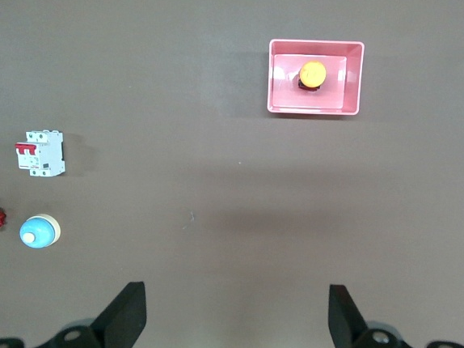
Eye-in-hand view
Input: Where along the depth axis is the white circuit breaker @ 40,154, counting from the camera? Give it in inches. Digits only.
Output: 20.4
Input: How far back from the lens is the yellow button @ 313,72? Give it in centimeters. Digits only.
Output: 46.7
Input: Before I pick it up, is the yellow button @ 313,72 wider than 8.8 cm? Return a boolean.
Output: false
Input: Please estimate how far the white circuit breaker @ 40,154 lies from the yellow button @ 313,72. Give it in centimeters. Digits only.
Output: 46.6
